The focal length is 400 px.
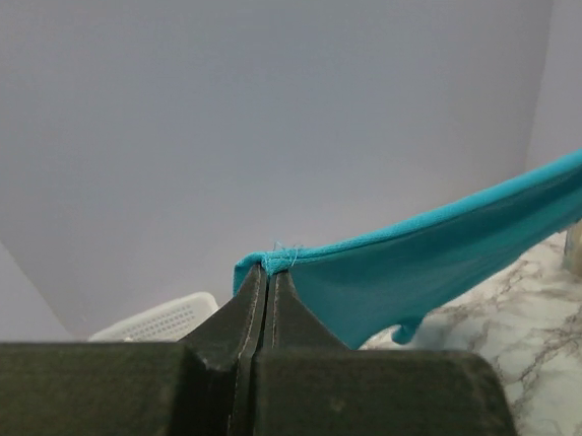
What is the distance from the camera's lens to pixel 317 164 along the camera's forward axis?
0.844 meters

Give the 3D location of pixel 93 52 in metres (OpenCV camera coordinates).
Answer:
(-0.305, -0.257, 0.611)

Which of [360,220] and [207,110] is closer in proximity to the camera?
[207,110]

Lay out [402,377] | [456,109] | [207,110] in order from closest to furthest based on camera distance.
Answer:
[402,377], [207,110], [456,109]

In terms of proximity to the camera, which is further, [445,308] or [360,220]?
[360,220]

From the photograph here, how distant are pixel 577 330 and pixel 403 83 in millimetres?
573

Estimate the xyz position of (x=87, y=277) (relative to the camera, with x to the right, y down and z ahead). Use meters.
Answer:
(-0.405, 0.118, 0.783)

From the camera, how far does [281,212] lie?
34.18 inches

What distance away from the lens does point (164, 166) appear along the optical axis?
0.731 meters

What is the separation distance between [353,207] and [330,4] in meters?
0.427

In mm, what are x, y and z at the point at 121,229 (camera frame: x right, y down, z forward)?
(-327, 22, 761)

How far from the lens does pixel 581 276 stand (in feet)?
2.677

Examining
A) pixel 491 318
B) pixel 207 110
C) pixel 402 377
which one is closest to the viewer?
pixel 402 377

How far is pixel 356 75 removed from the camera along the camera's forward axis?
0.783m

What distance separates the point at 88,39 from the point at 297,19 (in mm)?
340

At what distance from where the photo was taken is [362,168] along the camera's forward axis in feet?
2.919

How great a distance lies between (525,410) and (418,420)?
2.442 feet

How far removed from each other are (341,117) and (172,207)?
1.261 feet

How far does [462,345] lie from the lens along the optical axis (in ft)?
2.405

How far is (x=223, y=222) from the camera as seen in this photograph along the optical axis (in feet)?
2.720

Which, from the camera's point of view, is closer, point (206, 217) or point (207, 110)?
point (207, 110)

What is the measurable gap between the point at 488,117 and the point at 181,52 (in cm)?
71.7

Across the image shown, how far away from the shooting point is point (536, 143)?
3.362 ft
